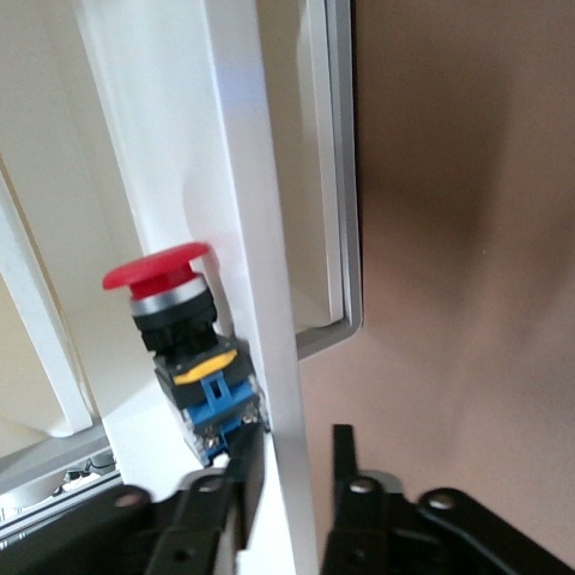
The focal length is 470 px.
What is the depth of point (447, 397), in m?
0.322
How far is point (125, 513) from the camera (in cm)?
10.5
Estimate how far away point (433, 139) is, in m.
0.263
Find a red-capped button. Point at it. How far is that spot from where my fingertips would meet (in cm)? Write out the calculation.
Where the fingertips would meet: pixel (295, 468), depth ≈ 16.4 cm
Red-capped button: pixel (165, 270), depth ≈ 14.6 cm
Ahead = object depth - fingertip depth = 14.6 - 16.4 = -1.8 cm
Right of the fingertips ≈ -4.0 cm
Down from the fingertips ≈ -6.9 cm
Straight-line distance = sqrt(ahead^2 + right^2 + down^2) = sqrt((-1.8)^2 + (-4.0)^2 + (-6.9)^2) = 8.2 cm
